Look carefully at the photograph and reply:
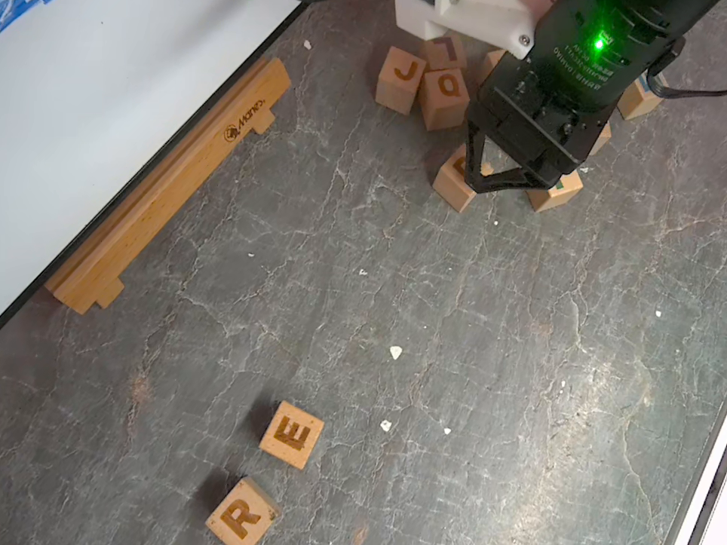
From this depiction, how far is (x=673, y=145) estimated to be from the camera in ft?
1.419

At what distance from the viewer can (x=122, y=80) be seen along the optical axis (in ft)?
0.968

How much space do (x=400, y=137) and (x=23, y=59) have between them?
24.0cm

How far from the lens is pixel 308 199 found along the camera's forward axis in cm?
38.6

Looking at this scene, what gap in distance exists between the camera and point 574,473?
0.348 metres

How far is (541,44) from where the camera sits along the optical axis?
10.18 inches

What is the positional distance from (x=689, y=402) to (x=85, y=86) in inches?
17.57

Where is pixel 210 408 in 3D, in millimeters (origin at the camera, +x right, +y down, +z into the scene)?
(-98, 85, 340)

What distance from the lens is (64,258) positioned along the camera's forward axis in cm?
30.9

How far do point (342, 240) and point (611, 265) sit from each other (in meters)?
0.217

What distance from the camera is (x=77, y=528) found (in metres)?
0.315

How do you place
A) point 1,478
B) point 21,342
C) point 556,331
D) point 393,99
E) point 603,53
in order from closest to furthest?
point 603,53, point 1,478, point 21,342, point 556,331, point 393,99

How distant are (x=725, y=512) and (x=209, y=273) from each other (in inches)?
16.20

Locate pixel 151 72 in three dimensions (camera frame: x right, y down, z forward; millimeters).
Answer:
(-117, -105, 305)

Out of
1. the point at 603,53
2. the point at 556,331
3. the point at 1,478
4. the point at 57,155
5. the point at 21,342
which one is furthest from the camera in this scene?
the point at 556,331

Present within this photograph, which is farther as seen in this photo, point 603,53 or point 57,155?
point 57,155

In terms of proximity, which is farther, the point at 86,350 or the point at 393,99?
the point at 393,99

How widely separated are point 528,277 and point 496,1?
0.618ft

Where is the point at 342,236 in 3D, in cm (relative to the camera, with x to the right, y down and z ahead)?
(-1.4, -2.4, 38.1)

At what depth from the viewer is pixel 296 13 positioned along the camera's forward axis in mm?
367

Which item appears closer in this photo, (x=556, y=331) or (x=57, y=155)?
(x=57, y=155)

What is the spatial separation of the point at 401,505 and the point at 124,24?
309 mm

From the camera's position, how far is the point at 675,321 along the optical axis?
15.24 inches
